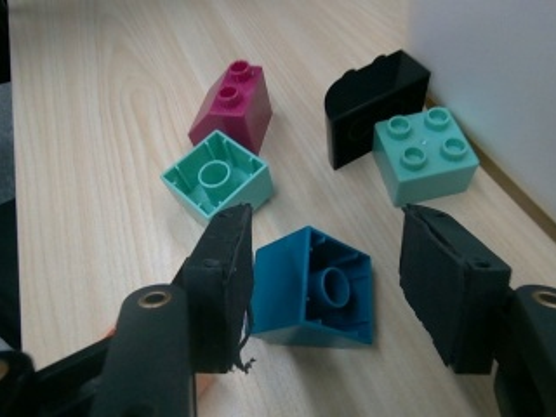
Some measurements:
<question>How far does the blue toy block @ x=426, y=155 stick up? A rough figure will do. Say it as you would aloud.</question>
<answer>One inch</answer>
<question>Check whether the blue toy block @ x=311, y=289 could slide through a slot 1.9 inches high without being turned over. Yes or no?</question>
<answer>Yes</answer>
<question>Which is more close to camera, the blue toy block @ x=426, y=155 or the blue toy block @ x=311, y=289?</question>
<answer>The blue toy block @ x=311, y=289</answer>
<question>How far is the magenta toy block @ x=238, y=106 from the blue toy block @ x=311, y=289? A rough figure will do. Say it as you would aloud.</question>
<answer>Three inches</answer>
